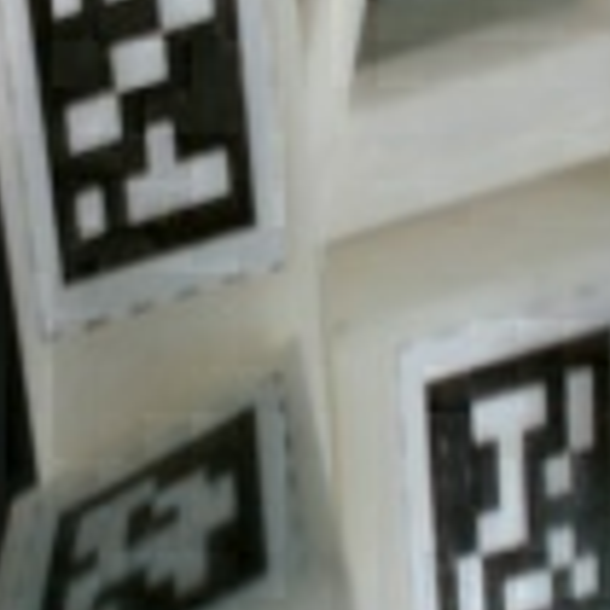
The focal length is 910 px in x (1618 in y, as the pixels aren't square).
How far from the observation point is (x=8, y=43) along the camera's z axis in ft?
0.28

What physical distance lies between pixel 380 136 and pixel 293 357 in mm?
19

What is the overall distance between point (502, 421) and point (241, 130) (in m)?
0.03

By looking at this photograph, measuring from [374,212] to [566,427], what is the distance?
0.02m

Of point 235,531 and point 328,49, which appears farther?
point 328,49

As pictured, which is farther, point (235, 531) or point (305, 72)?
point (305, 72)

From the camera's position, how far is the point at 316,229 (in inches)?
3.75

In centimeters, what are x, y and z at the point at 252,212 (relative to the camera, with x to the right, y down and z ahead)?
(-0.5, -0.5, 9.3)

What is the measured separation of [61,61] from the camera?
0.09 metres

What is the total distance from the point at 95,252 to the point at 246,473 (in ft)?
0.07

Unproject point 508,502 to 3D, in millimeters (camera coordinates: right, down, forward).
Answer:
(22, 12, 104)

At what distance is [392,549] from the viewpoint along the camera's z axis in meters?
0.10

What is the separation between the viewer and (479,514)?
4.09 inches

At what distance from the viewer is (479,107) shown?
0.343 feet

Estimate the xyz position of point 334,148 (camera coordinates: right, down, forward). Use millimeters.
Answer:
(3, -10, 102)

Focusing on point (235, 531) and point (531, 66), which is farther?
point (531, 66)

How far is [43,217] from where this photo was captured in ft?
0.29

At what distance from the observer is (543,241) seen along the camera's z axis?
4.03 inches

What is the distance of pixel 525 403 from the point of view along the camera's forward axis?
10.2cm
